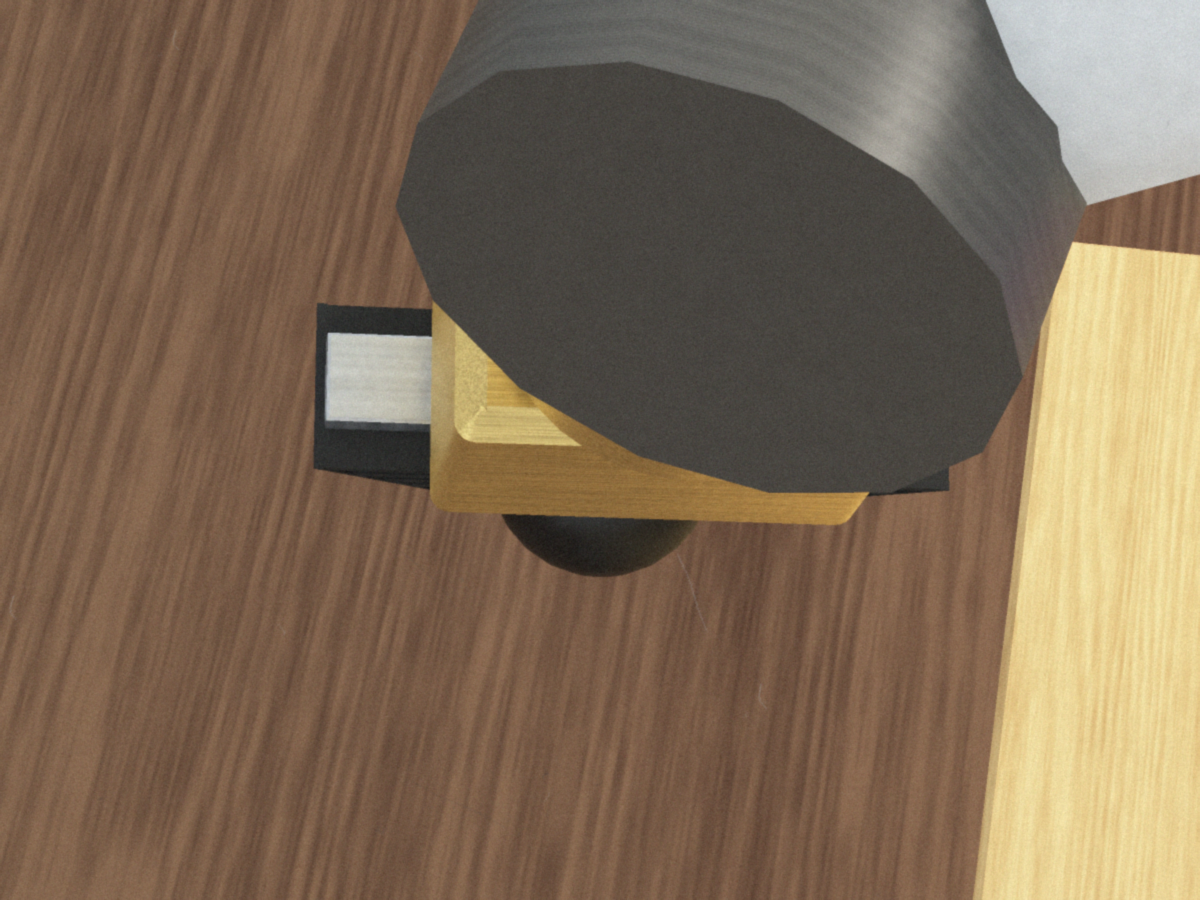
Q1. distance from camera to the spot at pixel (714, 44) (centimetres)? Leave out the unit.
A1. 46.1

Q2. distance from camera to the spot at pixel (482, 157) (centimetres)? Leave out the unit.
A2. 48.4

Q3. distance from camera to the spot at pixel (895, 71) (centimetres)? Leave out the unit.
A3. 46.4

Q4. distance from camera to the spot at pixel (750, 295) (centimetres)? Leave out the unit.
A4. 48.7

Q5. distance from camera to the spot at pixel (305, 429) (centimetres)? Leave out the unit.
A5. 184.5

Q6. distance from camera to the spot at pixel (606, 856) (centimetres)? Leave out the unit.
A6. 171.2

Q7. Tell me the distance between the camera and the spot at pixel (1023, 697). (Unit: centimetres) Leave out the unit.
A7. 89.8

